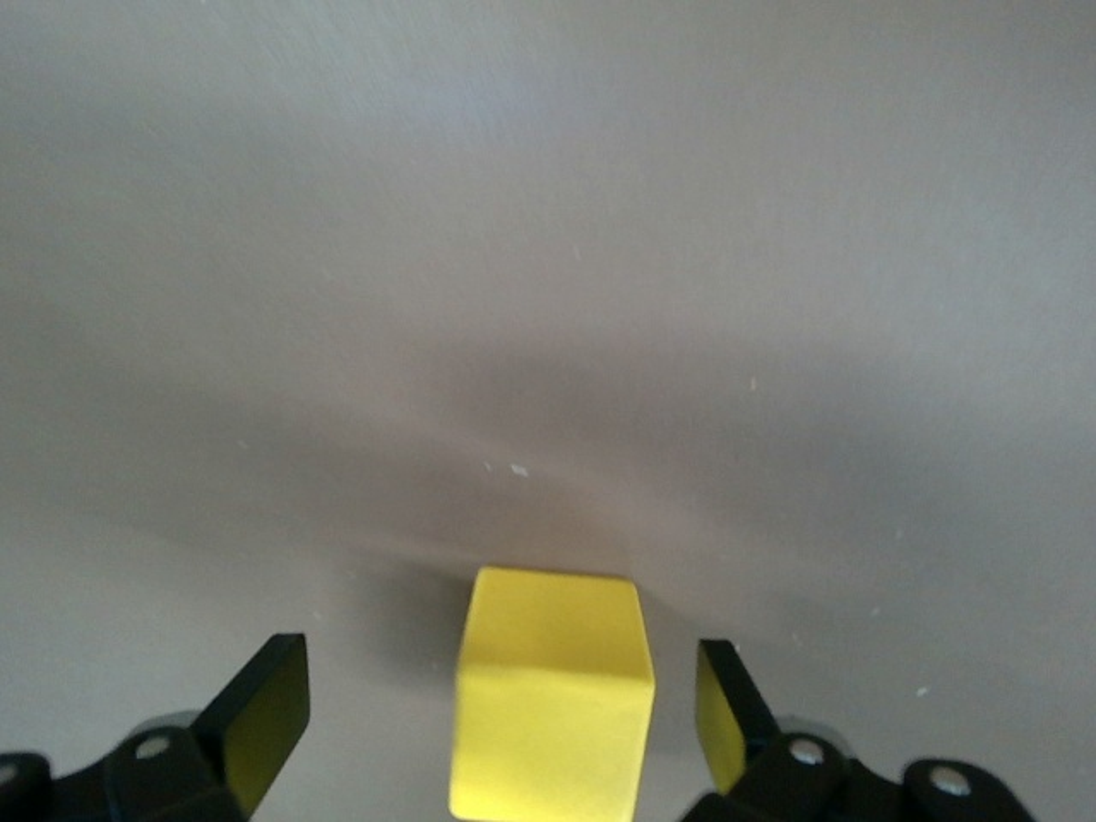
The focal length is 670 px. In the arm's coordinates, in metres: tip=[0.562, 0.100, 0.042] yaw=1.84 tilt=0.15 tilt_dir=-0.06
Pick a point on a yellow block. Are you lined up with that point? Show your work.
Yellow block: pixel (553, 672)
Going straight down, the gripper lands at: (513, 625)
Offset right in the picture ≈ 0.011 m
Offset up in the picture ≈ -0.005 m
Picture right, in the arm's axes = (cos(yaw), sin(yaw)) = (cos(1.84), sin(1.84)) = (-0.266, 0.964)
Picture up, in the arm's axes = (-sin(yaw), cos(yaw)) = (-0.964, -0.266)
Move = offset right × picture right + offset up × picture up = 0.011 × (-0.266, 0.964) + (-0.005) × (-0.964, -0.266) = (0.002, 0.012) m
Target = tip + move = (0.562, 0.100) + (0.002, 0.012) = (0.564, 0.112) m
Length of the move = √(0.002² + 0.012²) = 0.012 m
Lined up (within 0.02 m)? 0.012 < 0.02, so yes
